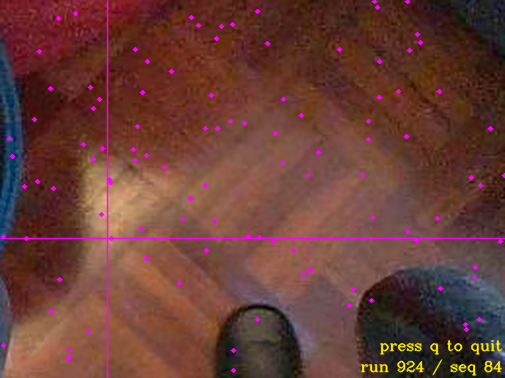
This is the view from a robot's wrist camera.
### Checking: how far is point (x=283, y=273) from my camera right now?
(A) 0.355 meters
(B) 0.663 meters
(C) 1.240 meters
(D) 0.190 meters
B

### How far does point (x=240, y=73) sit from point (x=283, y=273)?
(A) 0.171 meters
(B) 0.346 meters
A

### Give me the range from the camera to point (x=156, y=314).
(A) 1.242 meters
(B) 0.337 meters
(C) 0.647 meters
C

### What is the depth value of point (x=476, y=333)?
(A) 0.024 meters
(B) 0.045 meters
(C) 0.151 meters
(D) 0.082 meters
D

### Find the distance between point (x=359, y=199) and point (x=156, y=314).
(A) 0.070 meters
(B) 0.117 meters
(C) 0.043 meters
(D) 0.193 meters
D

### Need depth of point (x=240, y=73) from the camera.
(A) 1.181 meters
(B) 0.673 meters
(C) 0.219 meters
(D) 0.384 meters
B

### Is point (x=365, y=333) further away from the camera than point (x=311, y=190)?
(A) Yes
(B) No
B

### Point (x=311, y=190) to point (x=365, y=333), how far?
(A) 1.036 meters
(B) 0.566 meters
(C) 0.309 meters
B

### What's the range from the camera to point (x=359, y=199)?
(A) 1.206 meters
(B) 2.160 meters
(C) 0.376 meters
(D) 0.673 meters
D

